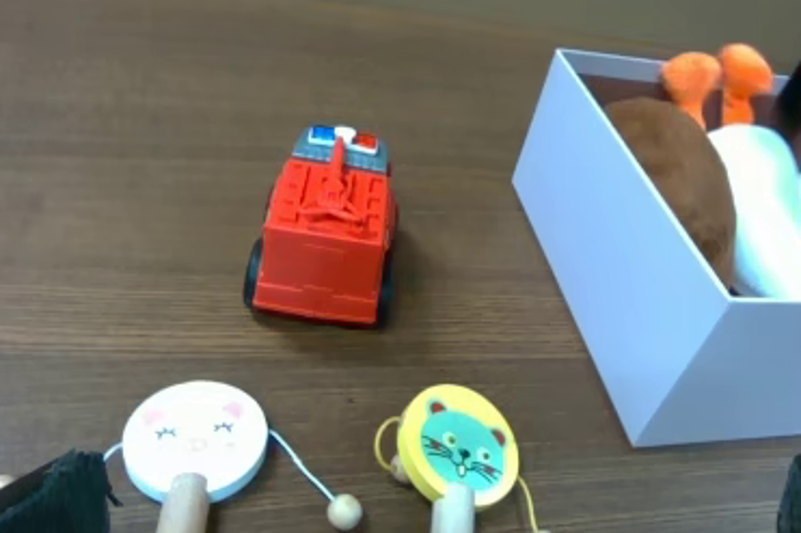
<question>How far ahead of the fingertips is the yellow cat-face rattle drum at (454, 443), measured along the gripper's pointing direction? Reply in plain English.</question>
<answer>Ignoring sideways offset, the yellow cat-face rattle drum at (454, 443) is ahead of the fingertips along the gripper's pointing direction by 134 mm.</answer>
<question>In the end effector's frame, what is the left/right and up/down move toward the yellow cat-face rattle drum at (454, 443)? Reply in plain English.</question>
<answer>Aligning the claw with the yellow cat-face rattle drum at (454, 443) in the tool frame takes 3 mm right and 113 mm down.</answer>
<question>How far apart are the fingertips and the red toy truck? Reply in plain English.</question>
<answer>From the end effector fingertips to the red toy truck it is 195 mm.</answer>
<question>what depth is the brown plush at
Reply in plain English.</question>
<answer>Looking through the camera, the brown plush is about 351 mm away.</answer>
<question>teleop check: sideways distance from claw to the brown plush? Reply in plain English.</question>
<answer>To line the gripper up with the brown plush, it needs to move 106 mm right.</answer>
